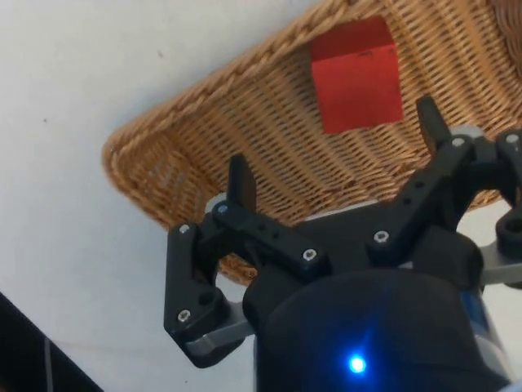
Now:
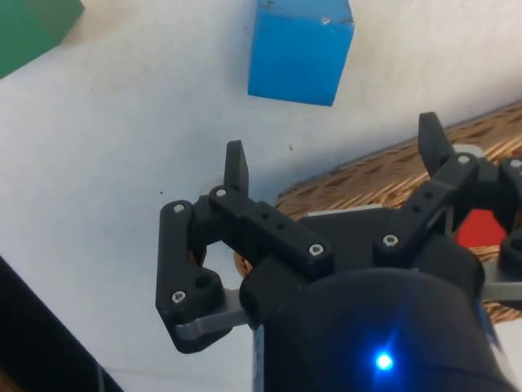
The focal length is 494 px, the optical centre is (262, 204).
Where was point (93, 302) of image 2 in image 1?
[16, 258]
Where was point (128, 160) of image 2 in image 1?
[3, 84]
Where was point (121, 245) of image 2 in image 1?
[24, 187]
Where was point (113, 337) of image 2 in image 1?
[48, 299]
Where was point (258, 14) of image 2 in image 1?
out of view
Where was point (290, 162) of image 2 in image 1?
[166, 72]
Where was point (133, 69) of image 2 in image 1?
out of view
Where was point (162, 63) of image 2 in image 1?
out of view
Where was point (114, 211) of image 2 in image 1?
[6, 147]
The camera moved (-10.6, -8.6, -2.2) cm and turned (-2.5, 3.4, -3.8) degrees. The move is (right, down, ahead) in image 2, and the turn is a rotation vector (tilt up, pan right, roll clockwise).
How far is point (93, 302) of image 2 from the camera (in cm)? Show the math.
Same point in image 1: (16, 258)
Lens distortion: small
Without the rotation = (16, 258) rotated by (2.5, -3.4, 3.8) degrees = (-23, 220)
Shift in x = -23 - 93 = -116 px
Pixels from centre = -23 - 262 = -285 px
Depth = (focal length * move right - pixels from centre * move ahead) / shift = (494 * (-10.6) - (-285) * (-2.2)) / (-116) = (-5236.4 - 627) / (-116) = -5863.4 / (-116) = 50.5 cm
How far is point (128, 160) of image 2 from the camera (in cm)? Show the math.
Same point in image 1: (3, 84)
Lens distortion: small
Without the rotation = (3, 84) rotated by (2.5, -3.4, 3.8) degrees = (-29, 38)
Shift in x = -29 - 128 = -157 px
Pixels from centre = -29 - 262 = -291 px
Depth = (focal length * move right - pixels from centre * move ahead) / shift = (494 * (-10.6) - (-291) * (-2.2)) / (-157) = (-5236.4 - 640.2) / (-157) = -5876.6 / (-157) = 37.4 cm
